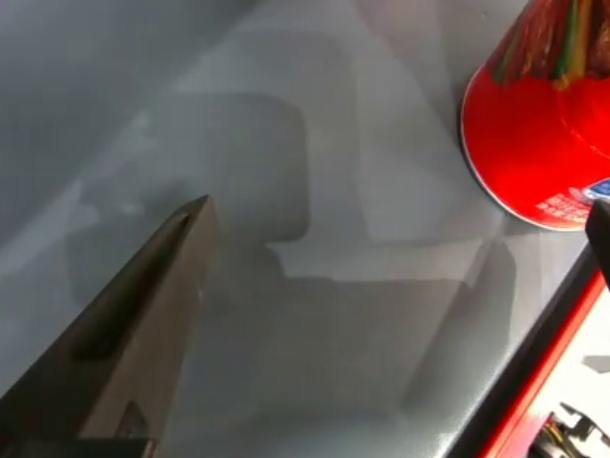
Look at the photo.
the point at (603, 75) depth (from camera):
8.9 cm
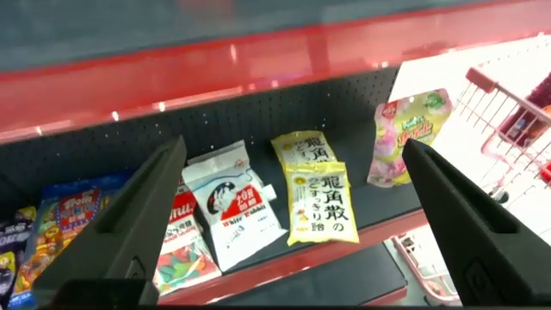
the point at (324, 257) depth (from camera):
54.2 cm
